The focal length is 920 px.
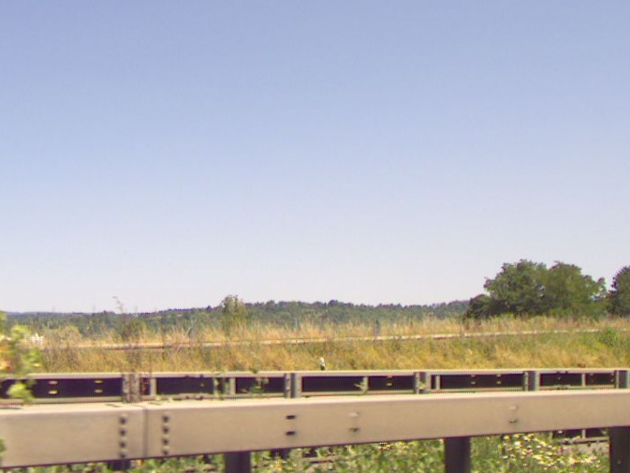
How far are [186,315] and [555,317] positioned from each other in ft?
73.2

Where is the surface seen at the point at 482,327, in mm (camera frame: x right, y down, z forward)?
(7074, 3882, 42493)

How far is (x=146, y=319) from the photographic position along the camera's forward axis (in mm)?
31686

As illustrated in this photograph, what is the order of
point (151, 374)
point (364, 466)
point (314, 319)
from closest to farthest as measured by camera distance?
point (364, 466) < point (151, 374) < point (314, 319)

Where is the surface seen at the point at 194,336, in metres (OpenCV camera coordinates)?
(-4.17, 3.32, 31.52)

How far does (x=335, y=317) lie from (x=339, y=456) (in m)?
32.0

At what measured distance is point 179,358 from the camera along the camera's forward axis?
3040cm

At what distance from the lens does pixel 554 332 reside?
45.5 metres

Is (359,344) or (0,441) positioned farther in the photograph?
(359,344)

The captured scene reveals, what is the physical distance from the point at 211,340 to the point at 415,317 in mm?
10922

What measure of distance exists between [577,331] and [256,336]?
766 inches

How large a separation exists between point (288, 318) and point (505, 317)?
46.6ft

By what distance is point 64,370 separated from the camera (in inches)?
225

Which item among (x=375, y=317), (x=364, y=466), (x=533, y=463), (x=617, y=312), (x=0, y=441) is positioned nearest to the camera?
(x=0, y=441)

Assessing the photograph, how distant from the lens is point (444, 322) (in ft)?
141

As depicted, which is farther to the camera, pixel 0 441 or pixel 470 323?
pixel 470 323

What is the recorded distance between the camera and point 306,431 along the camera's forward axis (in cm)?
368

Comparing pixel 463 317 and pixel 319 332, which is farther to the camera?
pixel 463 317

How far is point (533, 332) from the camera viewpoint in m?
44.6

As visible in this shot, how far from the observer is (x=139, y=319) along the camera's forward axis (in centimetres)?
3048

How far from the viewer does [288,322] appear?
34.7 m

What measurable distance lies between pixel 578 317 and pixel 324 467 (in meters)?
45.3

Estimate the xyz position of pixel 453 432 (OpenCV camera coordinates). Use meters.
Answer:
(0.64, 0.90, 4.56)
